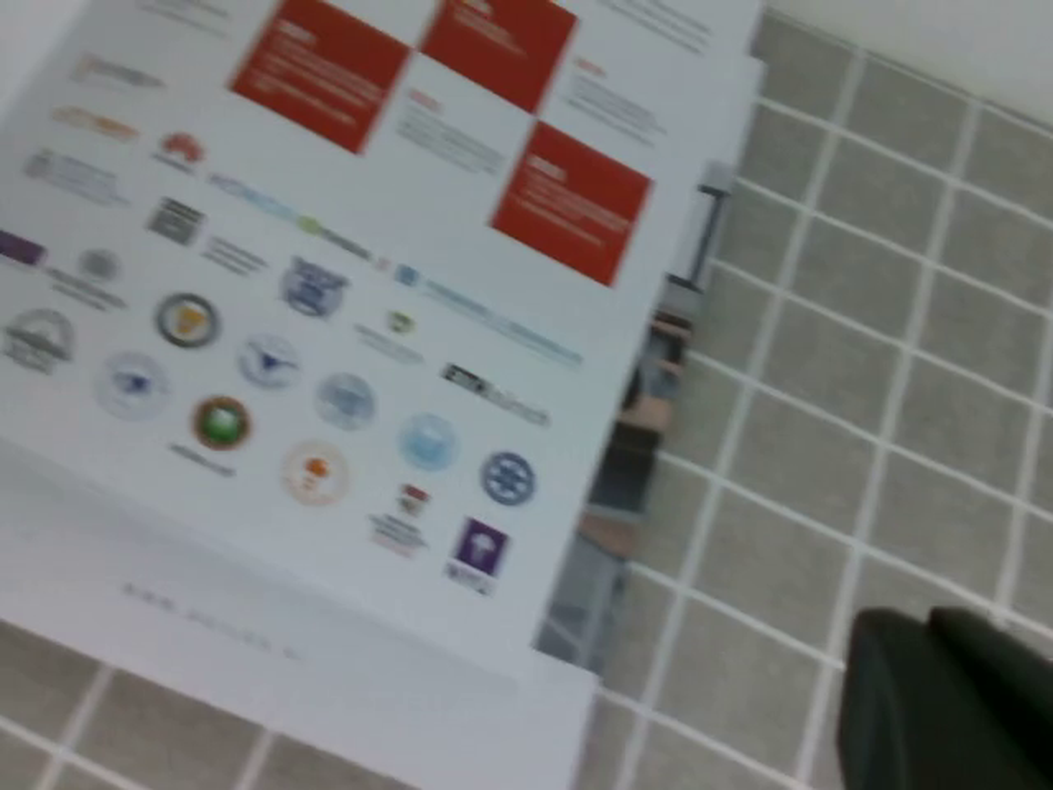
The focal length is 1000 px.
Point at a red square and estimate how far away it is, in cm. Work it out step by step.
Location: (571, 204)
Opposite edges: (514, 174), (630, 232)
Size in the image = sqrt((630 - 514)^2 + (232 - 174)^2) = 130 px
True size ≈ 4.6 cm
Distance from the camera = focal length * true size / size in the image = 1000 * 4.6 / 130 = 35.4 cm
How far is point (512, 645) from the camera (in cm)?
29.7
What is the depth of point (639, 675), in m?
0.308
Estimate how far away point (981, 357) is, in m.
0.377
